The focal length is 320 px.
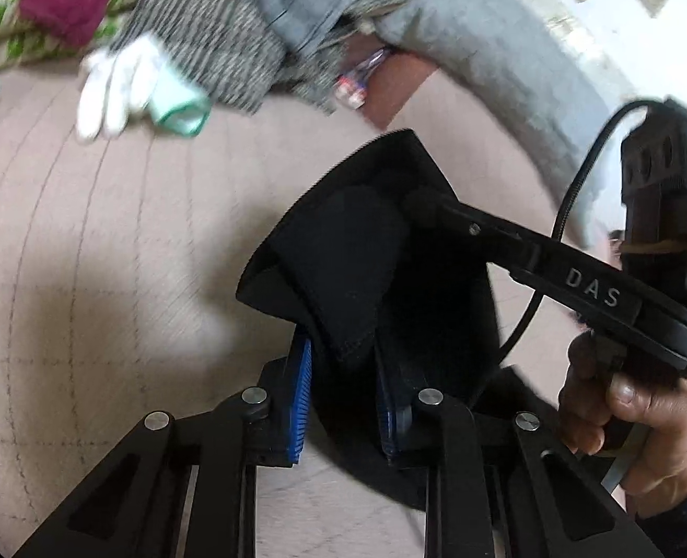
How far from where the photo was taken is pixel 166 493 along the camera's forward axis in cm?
5.6

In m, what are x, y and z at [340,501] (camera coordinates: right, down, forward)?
(-0.001, 0.116, 0.139)

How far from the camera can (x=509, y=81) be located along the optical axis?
0.476 meters

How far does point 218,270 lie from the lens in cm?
18.3

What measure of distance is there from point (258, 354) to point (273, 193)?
145 millimetres

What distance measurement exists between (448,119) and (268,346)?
1.865ft

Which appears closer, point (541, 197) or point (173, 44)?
point (173, 44)

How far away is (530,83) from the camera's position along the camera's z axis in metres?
0.467

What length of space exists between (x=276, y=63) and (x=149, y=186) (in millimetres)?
242

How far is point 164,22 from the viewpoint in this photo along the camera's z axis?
0.224 metres

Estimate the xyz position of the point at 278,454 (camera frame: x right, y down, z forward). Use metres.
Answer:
(-0.016, 0.043, 0.070)

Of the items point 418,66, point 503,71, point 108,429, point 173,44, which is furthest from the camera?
point 418,66

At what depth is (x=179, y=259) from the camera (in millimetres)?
170

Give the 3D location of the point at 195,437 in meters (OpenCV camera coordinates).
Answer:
(-0.037, 0.041, 0.069)

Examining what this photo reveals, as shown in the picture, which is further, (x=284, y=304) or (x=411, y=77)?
(x=411, y=77)

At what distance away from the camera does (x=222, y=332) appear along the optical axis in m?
0.162

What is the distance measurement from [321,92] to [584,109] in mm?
576

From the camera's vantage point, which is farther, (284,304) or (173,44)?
(173,44)

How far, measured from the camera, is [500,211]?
60.0 centimetres

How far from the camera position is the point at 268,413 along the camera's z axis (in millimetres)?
80

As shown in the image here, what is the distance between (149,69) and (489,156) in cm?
59.4

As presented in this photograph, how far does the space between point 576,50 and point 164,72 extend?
0.918 metres

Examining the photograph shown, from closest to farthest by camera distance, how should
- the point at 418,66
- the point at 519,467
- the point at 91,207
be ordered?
the point at 519,467 → the point at 91,207 → the point at 418,66
